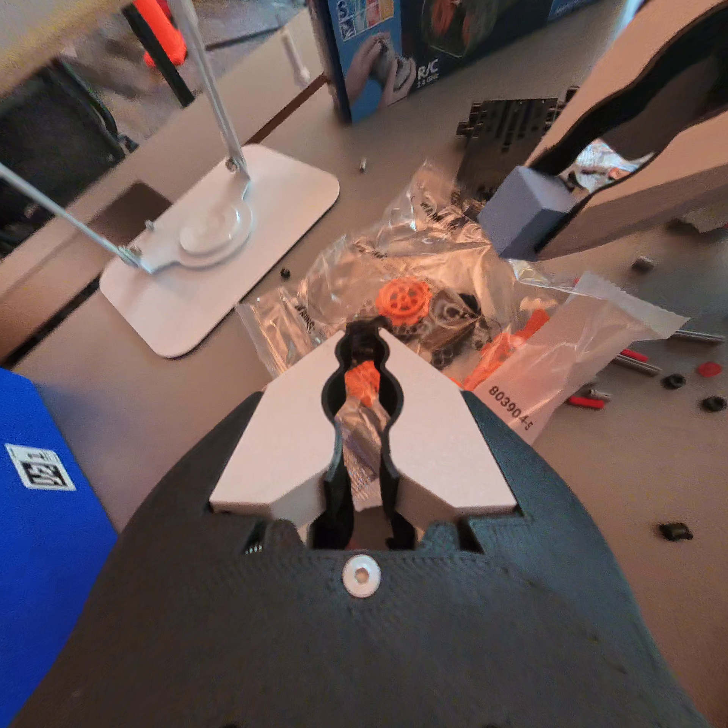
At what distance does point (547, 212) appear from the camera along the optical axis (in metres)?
0.12

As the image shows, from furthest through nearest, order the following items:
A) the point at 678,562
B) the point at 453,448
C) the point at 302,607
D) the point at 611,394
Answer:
the point at 611,394
the point at 678,562
the point at 453,448
the point at 302,607

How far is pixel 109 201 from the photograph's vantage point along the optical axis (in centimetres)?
37.1

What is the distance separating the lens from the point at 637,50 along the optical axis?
0.343ft

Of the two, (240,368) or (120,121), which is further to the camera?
(120,121)

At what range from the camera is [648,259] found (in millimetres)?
196

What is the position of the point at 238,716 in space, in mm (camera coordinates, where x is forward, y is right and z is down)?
(37, -15, 43)

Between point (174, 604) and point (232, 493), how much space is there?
0.070ft

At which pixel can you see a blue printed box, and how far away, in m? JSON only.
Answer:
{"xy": [394, 51], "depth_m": 0.280}

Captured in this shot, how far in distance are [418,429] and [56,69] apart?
1.49 meters

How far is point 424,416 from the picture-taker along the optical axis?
3.36 inches

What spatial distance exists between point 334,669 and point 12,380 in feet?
1.20

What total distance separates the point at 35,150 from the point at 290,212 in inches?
46.62

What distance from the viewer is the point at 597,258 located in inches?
8.04

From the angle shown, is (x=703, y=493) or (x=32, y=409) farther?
(x=32, y=409)

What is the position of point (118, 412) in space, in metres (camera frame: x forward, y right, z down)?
(0.246, -0.197, 0.039)

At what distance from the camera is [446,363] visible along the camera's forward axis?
0.19m

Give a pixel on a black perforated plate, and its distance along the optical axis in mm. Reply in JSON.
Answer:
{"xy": [500, 130], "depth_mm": 237}

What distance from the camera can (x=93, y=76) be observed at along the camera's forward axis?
2.60 metres

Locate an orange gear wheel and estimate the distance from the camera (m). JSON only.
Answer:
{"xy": [402, 300], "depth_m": 0.205}
